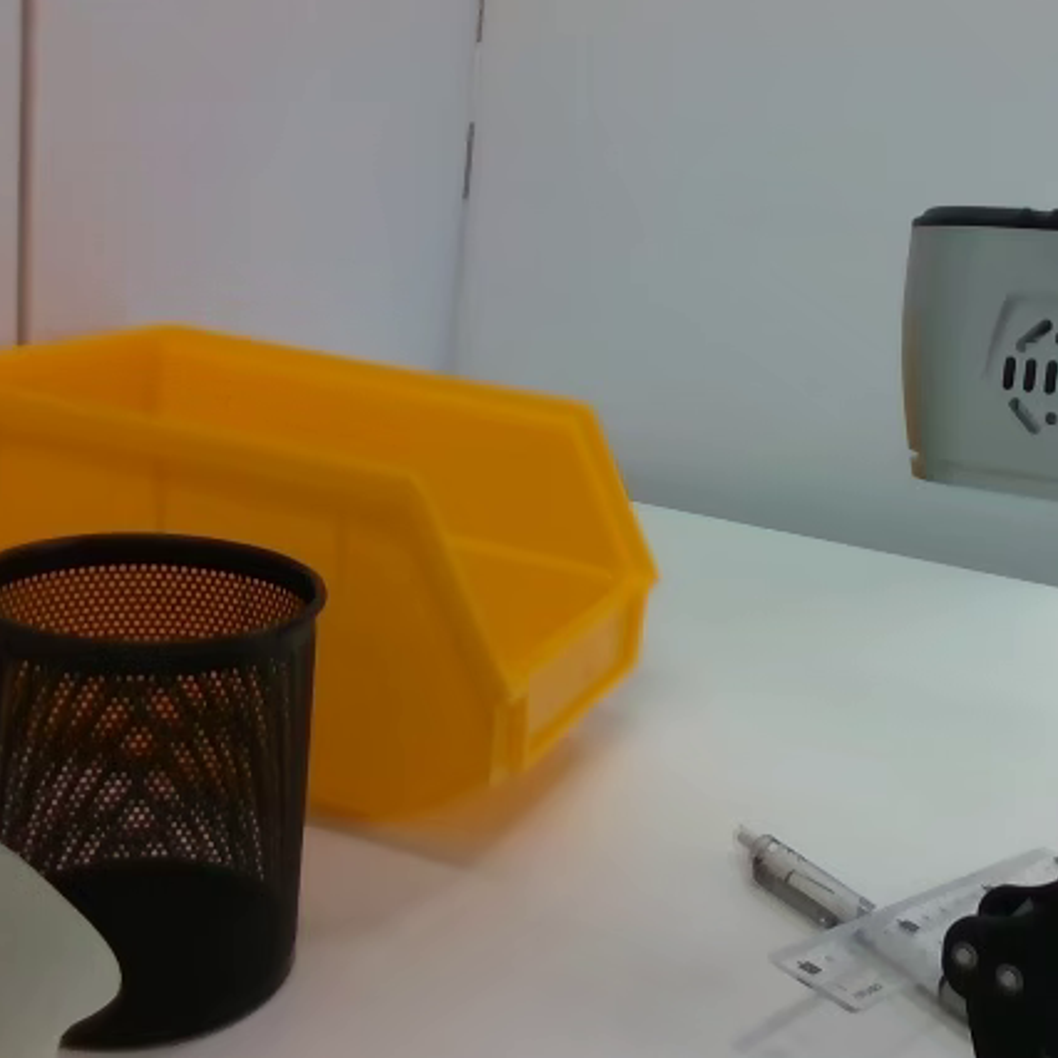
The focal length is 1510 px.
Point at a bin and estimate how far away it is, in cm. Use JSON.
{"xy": [306, 589], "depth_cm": 39.1}
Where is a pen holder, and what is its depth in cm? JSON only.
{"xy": [147, 776], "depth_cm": 34.7}
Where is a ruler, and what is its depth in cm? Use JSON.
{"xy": [915, 935], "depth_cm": 43.8}
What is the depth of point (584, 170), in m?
0.91
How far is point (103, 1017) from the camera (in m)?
0.36
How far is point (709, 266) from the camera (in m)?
0.91
